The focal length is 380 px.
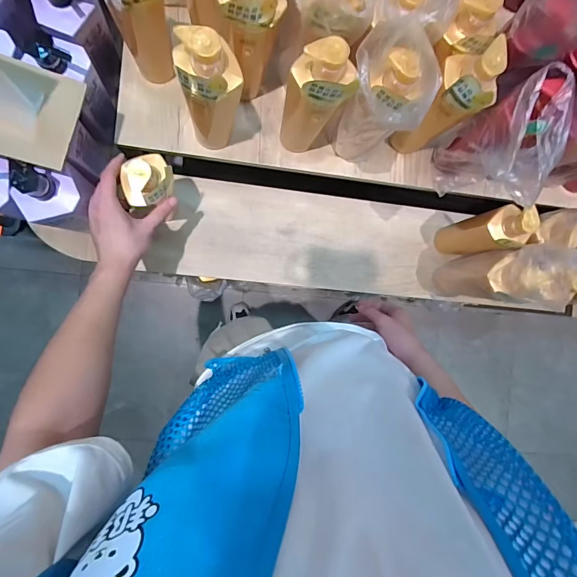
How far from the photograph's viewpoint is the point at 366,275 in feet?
2.751

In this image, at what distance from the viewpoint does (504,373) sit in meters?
1.678

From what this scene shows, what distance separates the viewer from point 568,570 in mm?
208

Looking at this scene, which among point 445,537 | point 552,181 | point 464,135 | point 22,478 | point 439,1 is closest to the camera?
point 445,537

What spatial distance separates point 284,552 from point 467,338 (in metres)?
1.541

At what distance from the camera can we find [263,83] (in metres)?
0.660

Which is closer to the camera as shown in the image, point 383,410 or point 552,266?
point 383,410

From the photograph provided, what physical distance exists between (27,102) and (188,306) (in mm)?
1035

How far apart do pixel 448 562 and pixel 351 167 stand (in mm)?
618

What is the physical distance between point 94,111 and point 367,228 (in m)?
0.556

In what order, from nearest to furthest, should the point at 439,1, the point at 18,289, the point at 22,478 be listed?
the point at 22,478, the point at 439,1, the point at 18,289

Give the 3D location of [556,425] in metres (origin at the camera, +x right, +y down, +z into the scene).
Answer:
(1.183, 0.606, 1.704)

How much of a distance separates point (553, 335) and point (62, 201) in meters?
1.882

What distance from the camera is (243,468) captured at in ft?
0.799

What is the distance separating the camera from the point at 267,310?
5.266 ft

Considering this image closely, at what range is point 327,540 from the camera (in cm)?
20.5

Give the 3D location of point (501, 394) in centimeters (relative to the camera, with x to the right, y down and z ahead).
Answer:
(92.4, 45.9, 167.0)

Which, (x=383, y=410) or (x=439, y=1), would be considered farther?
(x=439, y=1)

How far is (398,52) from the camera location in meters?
0.454

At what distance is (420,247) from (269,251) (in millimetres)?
339

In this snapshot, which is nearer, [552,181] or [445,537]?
[445,537]

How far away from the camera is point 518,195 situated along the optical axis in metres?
0.504

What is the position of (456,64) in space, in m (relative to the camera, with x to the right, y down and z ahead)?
(0.222, -0.296, 0.510)
